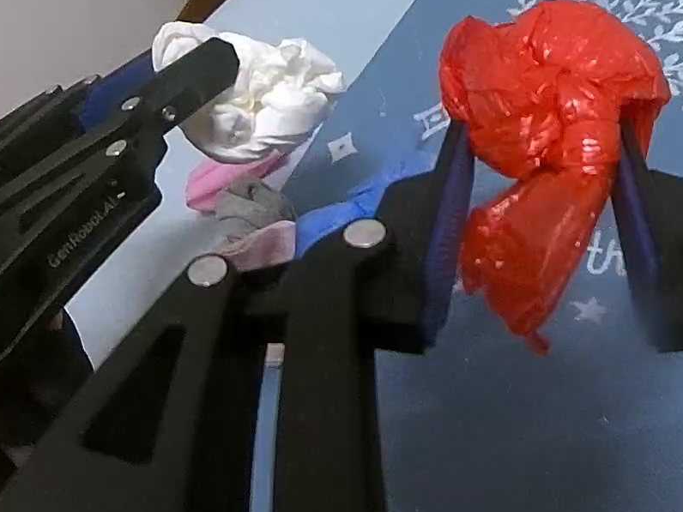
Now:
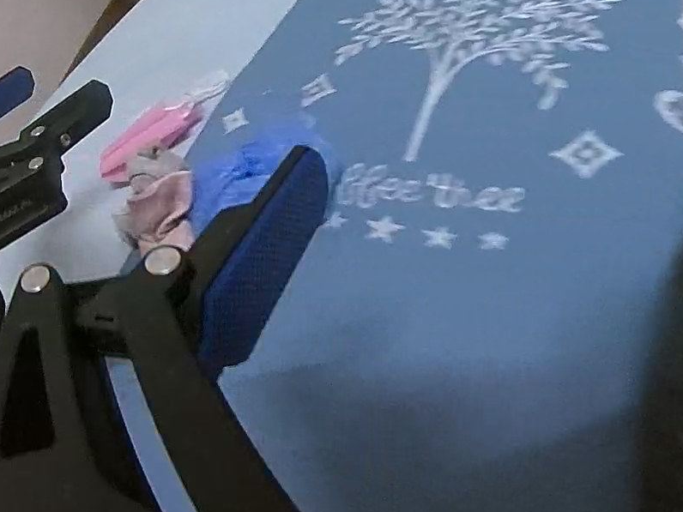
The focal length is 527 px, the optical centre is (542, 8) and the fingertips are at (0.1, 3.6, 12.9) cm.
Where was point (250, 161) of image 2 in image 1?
[360, 208]
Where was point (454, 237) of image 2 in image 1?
[605, 312]
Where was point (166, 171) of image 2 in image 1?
[263, 217]
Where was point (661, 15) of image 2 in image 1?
out of view
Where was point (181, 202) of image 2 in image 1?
[282, 255]
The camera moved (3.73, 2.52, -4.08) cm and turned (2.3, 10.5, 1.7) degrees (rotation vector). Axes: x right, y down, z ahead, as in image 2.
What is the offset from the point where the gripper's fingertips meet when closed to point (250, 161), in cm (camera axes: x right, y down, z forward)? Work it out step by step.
Same point in image 1: (360, 208)
Lens distortion: noticeable, but triangulation still works here
Corrected for the turn = (360, 208) rotated by (-2.3, -10.5, -1.7) degrees = (246, 259)
Disparity in y = 259 - 161 = 98 px
Pixels from centre = 259 - 8 = 251 px
Depth = (focal length × move down - pixels from centre × move ahead) / disparity = (527 × 2.52 - 251 × (-4.08)) / 98 = (1328.04 - (-1024.08)) / 98 = 2352.12 / 98 = 24.0 cm
Right of the camera ≈ -15.5 cm
Down from the camera ≈ 8.1 cm
Offset = (right, down, depth) - fingertips = (-15.5, 8.1, 24.0) - (0.1, 3.6, 12.9) = (-15.6, 4.5, 11.1) cm
Between the fingers? no
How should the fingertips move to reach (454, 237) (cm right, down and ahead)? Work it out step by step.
Same point in image 1: (605, 312)
Lens distortion: too large to triangulate
Depth by eye ≈ 22.9 cm
Right of the camera ≈ -4.1 cm
Down from the camera ≈ 10.8 cm
Offset = (right, down, depth) - fingertips = (-4.1, 10.8, 22.9) - (0.1, 3.6, 12.9) = (-4.2, 7.2, 10.0) cm
Between the fingers? no
